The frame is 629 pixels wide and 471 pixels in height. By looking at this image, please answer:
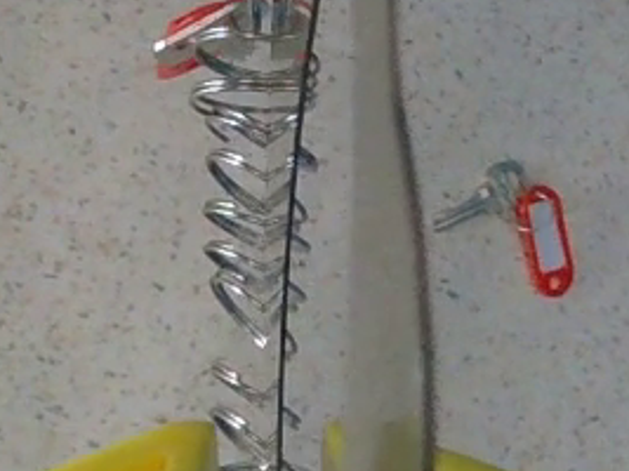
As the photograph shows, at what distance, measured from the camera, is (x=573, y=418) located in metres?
0.411

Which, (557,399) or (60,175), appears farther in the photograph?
(557,399)

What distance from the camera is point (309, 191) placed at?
14.50 inches

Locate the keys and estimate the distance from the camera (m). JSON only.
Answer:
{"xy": [528, 234], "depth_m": 0.403}

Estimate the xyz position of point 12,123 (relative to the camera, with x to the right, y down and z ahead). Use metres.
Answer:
(-0.108, -0.040, 0.323)

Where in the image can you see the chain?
(257, 163)

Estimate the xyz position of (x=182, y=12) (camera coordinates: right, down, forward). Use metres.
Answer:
(-0.052, -0.087, 0.352)

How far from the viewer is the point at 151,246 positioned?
1.118ft

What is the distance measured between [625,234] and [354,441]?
1.218 feet

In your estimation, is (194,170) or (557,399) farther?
(557,399)

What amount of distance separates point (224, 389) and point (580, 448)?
162 mm

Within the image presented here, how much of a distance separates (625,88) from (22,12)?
0.278 metres

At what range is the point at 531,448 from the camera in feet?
1.316

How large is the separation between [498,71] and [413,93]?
45 millimetres

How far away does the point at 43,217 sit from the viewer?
1.066 feet

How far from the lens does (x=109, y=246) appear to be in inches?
13.15

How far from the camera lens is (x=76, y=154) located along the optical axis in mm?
331

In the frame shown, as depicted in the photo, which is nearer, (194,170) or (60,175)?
(60,175)

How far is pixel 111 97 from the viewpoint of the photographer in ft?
1.109
